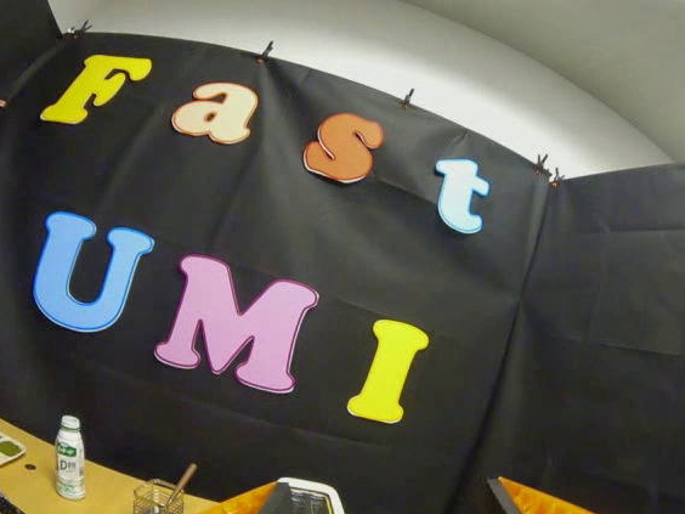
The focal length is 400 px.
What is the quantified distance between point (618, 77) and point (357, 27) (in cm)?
159.1

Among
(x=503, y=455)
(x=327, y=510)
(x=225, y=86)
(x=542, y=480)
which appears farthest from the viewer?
(x=225, y=86)

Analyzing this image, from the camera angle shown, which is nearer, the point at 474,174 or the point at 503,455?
the point at 503,455

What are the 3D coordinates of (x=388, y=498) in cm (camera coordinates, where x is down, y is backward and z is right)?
(79.9, -93.9, 11.6)

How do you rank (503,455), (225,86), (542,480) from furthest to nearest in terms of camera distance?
1. (225,86)
2. (503,455)
3. (542,480)

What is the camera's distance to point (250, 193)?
41.91 inches

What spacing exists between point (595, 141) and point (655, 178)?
3.500 feet

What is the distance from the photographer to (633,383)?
2.285ft

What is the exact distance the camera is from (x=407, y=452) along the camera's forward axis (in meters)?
0.983

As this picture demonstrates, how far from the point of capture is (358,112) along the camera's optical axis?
1228mm

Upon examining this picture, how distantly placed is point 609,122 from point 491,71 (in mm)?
910

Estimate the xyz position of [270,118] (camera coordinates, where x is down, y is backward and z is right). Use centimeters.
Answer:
(-49.3, -114.2, -23.2)

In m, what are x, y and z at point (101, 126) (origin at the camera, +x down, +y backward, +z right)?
(-0.469, -0.960, -0.731)

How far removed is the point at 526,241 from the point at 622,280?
0.408 m

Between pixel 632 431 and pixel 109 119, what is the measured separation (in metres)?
1.696

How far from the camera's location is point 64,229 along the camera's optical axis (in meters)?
0.862

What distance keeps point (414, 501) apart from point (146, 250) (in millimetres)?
1129

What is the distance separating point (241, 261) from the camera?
3.338ft

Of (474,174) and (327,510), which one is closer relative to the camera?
(327,510)

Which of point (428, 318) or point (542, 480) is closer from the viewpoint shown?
point (542, 480)

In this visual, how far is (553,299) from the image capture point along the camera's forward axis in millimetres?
1054

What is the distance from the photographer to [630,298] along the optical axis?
82.1cm

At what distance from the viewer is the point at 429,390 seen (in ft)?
3.391
